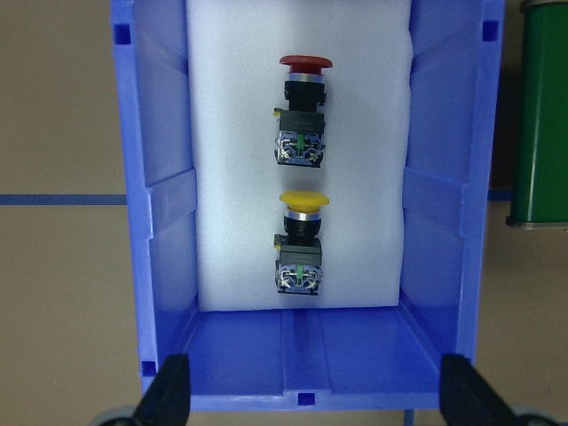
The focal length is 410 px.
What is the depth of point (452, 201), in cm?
24.4
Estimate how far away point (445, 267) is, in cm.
26.0
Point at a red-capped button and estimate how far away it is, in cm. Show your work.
Position in the image: (303, 64)
Edge pixels: (279, 62), (331, 66)
Size in pixels = sqrt((331 - 279)**2 + (66 - 62)**2) = 52 px
True size ~ 3.7 cm
Depth = focal length * true size / size in pixels = 410 * 3.7 / 52 = 29.2 cm
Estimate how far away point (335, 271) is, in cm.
34.6
